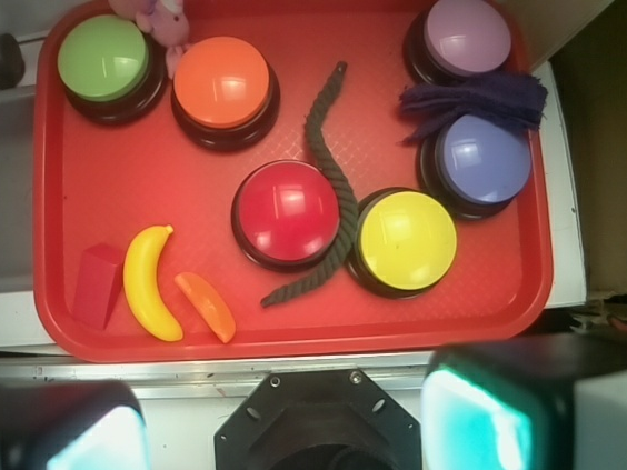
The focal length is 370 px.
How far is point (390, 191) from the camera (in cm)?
27.5
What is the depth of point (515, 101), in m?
0.272
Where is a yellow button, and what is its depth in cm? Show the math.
Location: (406, 239)
Opposite edges: (358, 240), (456, 240)
Size in pixels = 456 - 358 = 98 px
True size ~ 7.4 cm
Depth = focal length * true size / size in pixels = 370 * 7.4 / 98 = 27.9 cm
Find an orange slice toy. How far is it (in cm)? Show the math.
Location: (205, 306)
Opposite edges: (184, 272), (233, 336)
Size in pixels = sqrt((233 - 184)**2 + (336 - 272)**2) = 81 px
True size ~ 6.0 cm
Depth = focal length * true size / size in pixels = 370 * 6.0 / 81 = 27.4 cm
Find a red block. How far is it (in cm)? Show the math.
Location: (98, 285)
Opposite edges: (91, 326), (106, 244)
Size in pixels = sqrt((106 - 91)**2 + (326 - 244)**2) = 83 px
True size ~ 6.5 cm
Depth = focal length * true size / size in pixels = 370 * 6.5 / 83 = 29.0 cm
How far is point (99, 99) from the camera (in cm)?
26.8
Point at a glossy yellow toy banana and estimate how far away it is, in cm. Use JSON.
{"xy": [150, 280], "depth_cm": 26.9}
